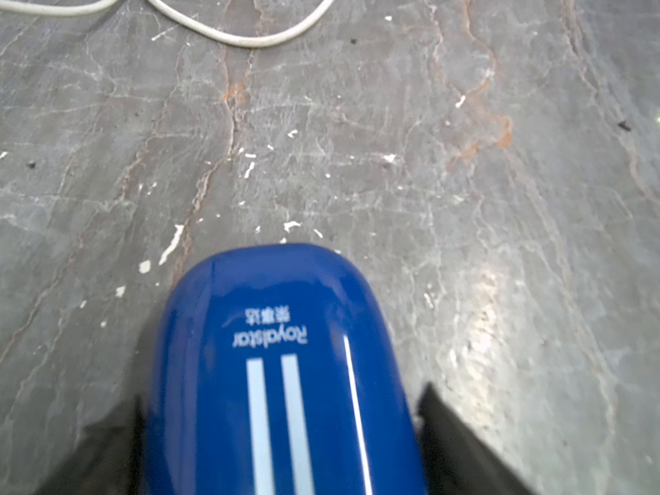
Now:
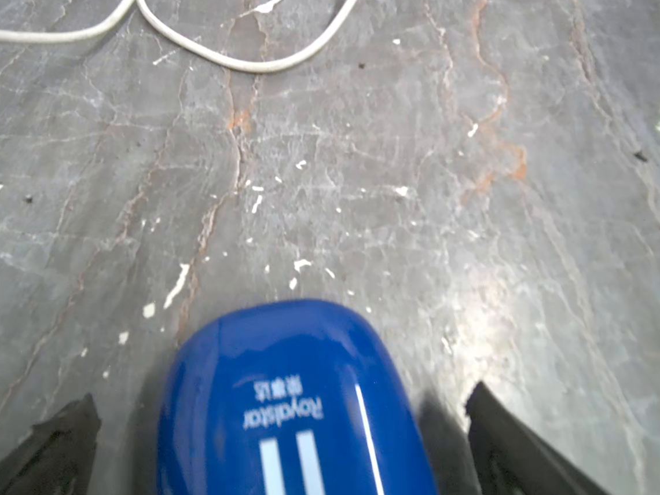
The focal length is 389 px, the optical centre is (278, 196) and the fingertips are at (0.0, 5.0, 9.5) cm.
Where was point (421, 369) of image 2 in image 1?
[403, 321]
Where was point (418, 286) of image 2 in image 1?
[403, 246]
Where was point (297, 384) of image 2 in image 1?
[286, 313]
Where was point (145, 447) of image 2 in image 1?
[140, 386]
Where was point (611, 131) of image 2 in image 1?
[596, 102]
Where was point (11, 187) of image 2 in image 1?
[15, 154]
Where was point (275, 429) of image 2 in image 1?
[261, 350]
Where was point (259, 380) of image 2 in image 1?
[250, 307]
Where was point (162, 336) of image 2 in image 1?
[157, 289]
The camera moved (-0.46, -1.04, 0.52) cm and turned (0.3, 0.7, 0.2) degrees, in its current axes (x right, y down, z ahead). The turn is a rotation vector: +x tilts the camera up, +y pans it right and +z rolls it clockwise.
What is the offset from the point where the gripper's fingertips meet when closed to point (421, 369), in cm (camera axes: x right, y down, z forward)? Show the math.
Match in image 1: (403, 321)
Lens distortion: small
Corrected for the turn = (403, 321) rotated by (-0.3, -0.7, -0.2) degrees = (398, 322)
Disparity in y = 322 - 369 = -47 px
Pixels from centre = 322 - 196 = 126 px
Depth = (focal length · move down - pixels from centre · move ahead) / disparity = (389 · (-1.04) - 126 · 0.52) / (-47) = (-404.56 - 65.52) / (-47) = -470.08 / (-47) = 10.0 cm
Right of the camera ≈ 3.7 cm
Down from the camera ≈ 4.1 cm
From the fingertips = (right, down, depth) - fingertips = (3.7, 4.1, 10.0) - (0.0, 5.0, 9.5) = (3.7, -0.9, 0.5) cm
Would closing now pinch that exact spot? maybe
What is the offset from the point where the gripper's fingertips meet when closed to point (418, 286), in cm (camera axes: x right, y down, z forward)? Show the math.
Match in image 1: (403, 246)
Lens distortion: small, but non-square pixels can throw off triangulation
Depth by eye ≈ 11.8 cm
Right of the camera ≈ 4.2 cm
Down from the camera ≈ 2.5 cm
From the fingertips = (right, down, depth) - fingertips = (4.2, 2.5, 11.8) - (0.0, 5.0, 9.5) = (4.2, -2.5, 2.3) cm
Would closing now pinch that exact spot? no
